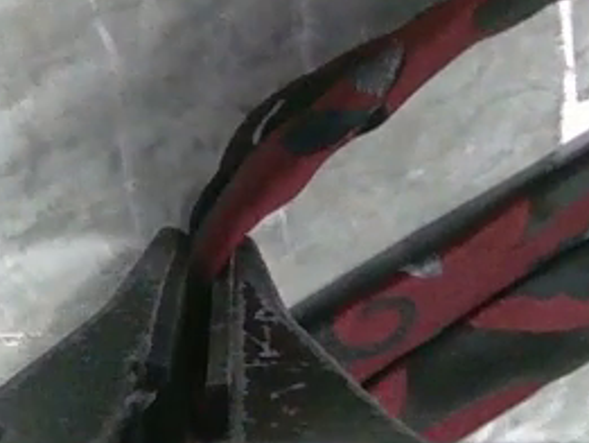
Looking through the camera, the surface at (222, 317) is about 4.2 in away.
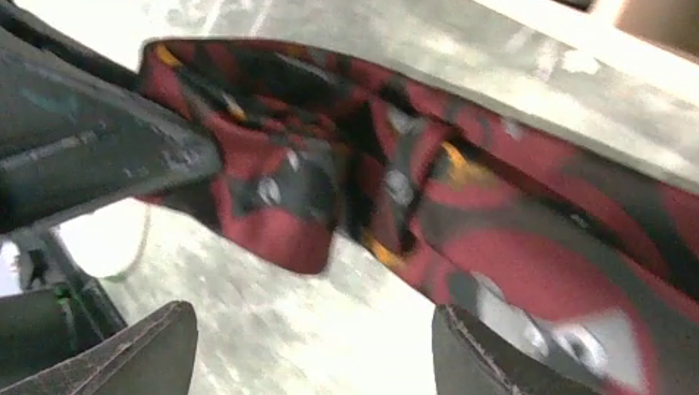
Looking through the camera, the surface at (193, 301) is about 13.2 in away.
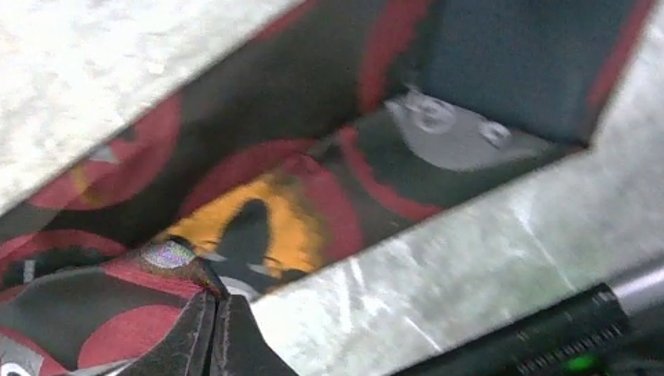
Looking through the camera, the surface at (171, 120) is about 6.9 in away.
